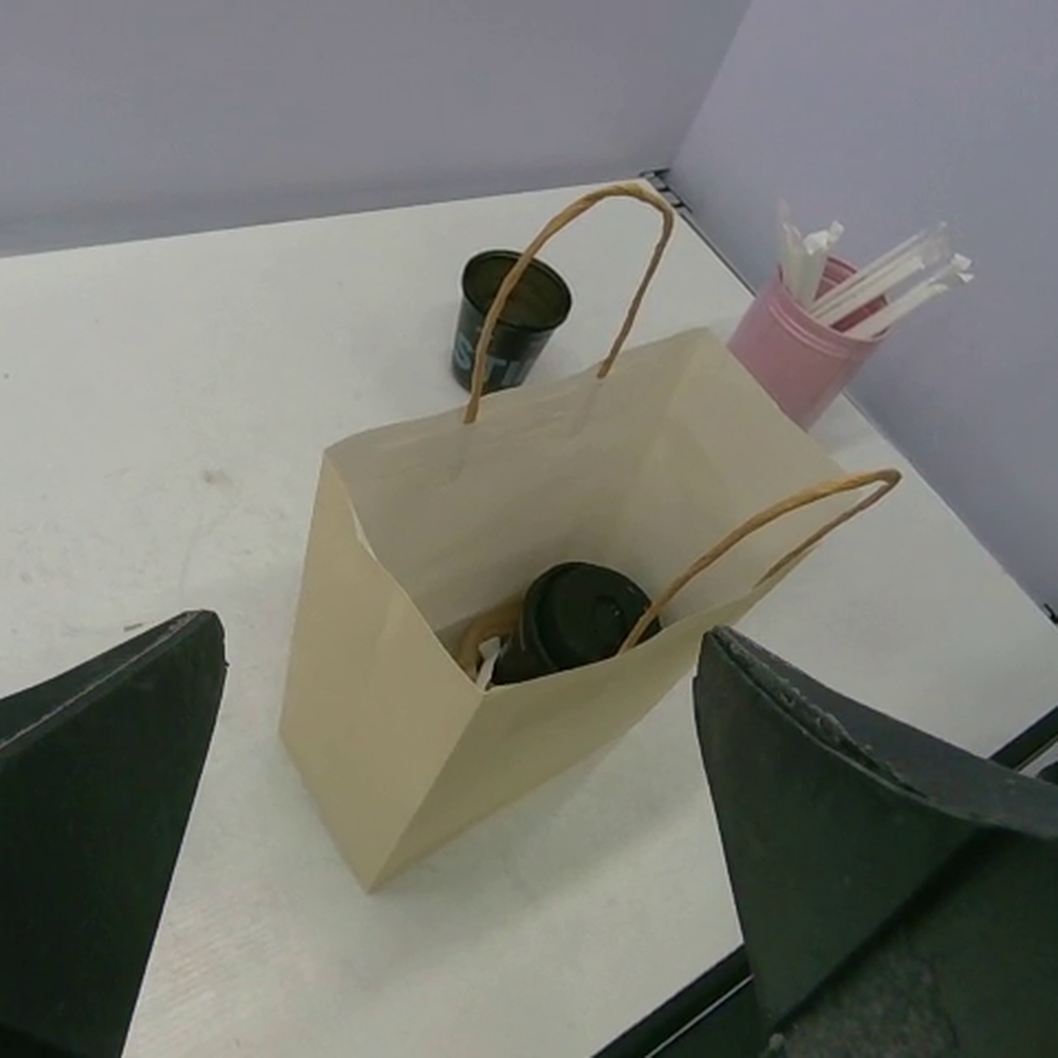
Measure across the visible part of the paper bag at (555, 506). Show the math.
Actual size: about 31.0 cm
Endpoints: (292, 751), (725, 350)
Size in the image = sqrt((725 - 292)^2 + (751 - 350)^2) = 590 px
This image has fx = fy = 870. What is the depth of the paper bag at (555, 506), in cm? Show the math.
Depth = focal length * actual size / size in the image = 870 * 31.0 / 590 = 45.7 cm
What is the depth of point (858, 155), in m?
0.844
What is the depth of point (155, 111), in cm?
67.9
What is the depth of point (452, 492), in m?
0.393
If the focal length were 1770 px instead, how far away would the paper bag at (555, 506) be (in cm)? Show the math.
Depth = focal length * actual size / size in the image = 1770 * 31.0 / 590 = 93.0 cm
